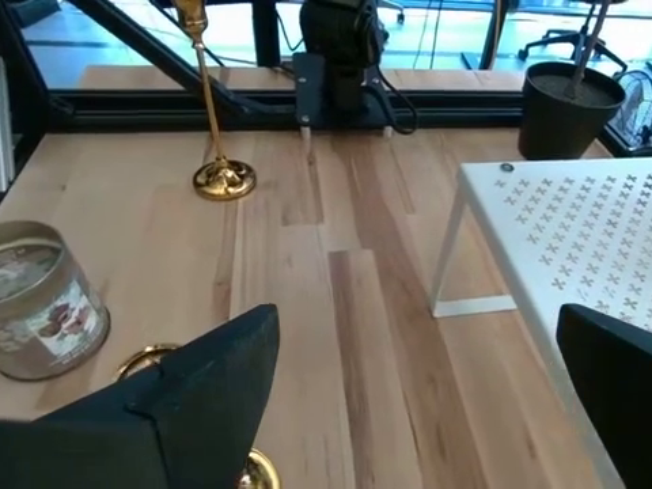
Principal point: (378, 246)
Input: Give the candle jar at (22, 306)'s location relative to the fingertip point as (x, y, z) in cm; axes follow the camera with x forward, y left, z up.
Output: (16.0, 23.6, -1.9)
